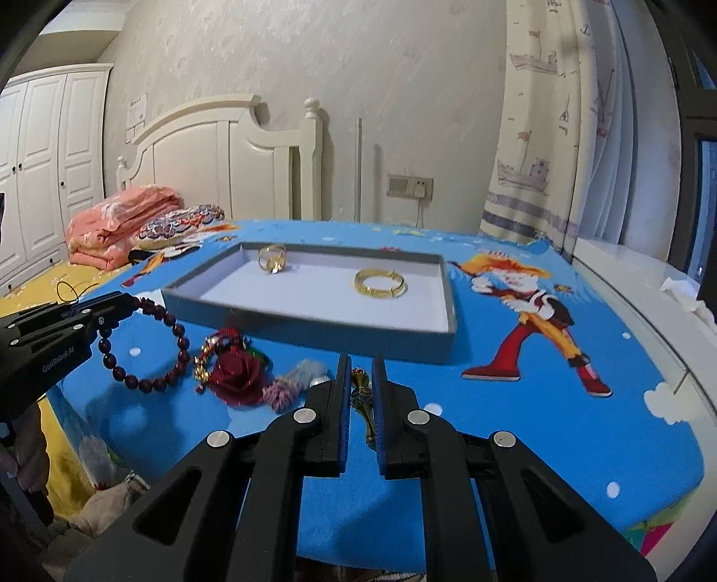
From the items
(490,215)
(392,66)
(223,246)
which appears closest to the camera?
(223,246)

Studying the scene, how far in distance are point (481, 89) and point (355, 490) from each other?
1152 mm

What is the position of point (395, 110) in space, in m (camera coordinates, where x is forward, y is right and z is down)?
(0.856, 0.132, -0.690)

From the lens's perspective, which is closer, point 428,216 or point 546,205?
point 546,205

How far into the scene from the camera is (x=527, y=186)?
59.3 cm

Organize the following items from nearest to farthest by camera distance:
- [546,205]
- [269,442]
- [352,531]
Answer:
1. [269,442]
2. [352,531]
3. [546,205]

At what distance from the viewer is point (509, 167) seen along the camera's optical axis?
617 millimetres

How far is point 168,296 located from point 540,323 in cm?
40.1

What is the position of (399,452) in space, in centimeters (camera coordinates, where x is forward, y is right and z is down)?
(6.6, 1.1, 4.3)

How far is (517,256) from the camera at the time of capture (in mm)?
464

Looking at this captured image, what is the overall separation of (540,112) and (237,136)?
3.766 ft

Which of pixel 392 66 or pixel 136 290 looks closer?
pixel 136 290

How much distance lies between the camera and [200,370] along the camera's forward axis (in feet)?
0.60

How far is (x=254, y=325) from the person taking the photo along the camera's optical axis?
225 millimetres

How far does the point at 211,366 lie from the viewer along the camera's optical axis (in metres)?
0.20

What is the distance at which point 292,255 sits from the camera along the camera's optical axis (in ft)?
1.23

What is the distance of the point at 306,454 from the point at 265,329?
0.17 metres

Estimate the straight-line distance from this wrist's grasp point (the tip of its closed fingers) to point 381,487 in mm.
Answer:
66

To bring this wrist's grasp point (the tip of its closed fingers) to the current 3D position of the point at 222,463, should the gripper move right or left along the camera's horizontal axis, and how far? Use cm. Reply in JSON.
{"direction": "left", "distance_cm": 3.6}

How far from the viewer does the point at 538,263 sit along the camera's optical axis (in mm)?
439

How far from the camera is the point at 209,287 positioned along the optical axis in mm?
310

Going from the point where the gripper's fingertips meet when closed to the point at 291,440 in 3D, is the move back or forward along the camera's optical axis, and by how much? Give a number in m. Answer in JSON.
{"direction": "back", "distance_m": 0.064}

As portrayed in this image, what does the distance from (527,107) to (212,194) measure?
4.347 ft

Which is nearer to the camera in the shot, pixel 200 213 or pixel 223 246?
pixel 223 246

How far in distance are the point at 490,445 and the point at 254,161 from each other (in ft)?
4.06

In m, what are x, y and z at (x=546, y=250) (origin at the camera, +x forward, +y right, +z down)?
(0.487, 0.396, -0.098)

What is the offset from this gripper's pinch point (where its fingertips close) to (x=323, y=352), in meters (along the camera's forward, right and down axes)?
(0.091, -0.031, 0.009)
